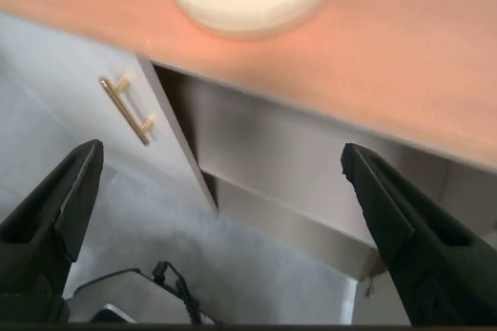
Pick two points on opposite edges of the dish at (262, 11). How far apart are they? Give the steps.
Actual span ≈ 9.8 cm
Endpoints: (185, 11), (312, 11)
Span in pixels = 312 - 185 = 127 px
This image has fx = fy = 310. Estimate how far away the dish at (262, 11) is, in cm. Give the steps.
Depth = focal length * actual span / span in pixels = 310 * 9.8 / 127 = 23.9 cm
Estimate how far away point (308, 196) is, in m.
0.552
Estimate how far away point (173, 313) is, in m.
0.657
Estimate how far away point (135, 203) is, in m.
1.052
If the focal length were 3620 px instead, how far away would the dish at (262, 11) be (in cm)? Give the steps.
Depth = focal length * actual span / span in pixels = 3620 * 9.8 / 127 = 279.3 cm
